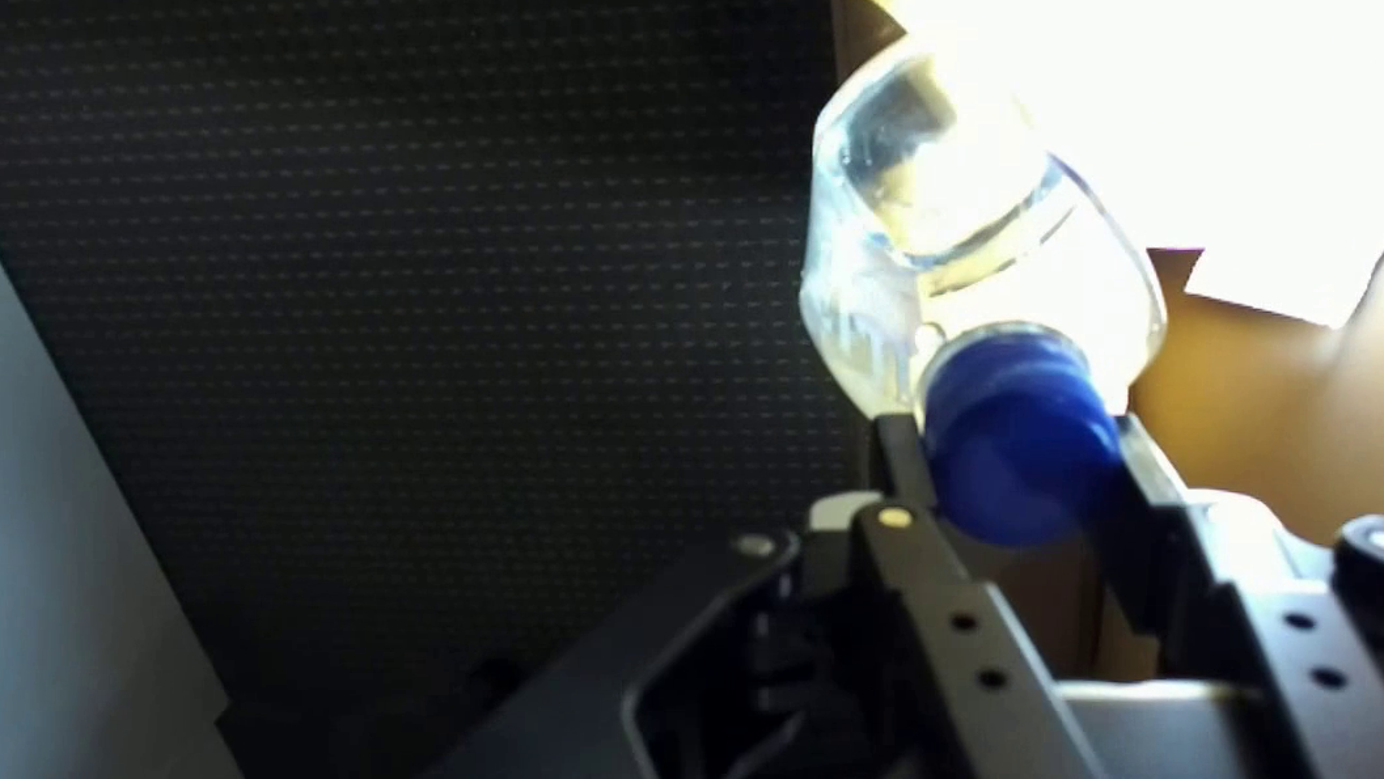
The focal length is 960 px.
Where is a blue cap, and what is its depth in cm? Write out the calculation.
Pixel: (1020, 430)
Edge pixels: (993, 334), (1045, 543)
Span in pixels = sqrt((1045 - 993)^2 + (543 - 334)^2) = 215 px
Real span: about 3.7 cm
Depth = focal length * real span / span in pixels = 960 * 3.7 / 215 = 16.5 cm
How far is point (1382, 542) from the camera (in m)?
0.121
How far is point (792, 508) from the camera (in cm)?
111.4
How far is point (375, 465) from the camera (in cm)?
112.4
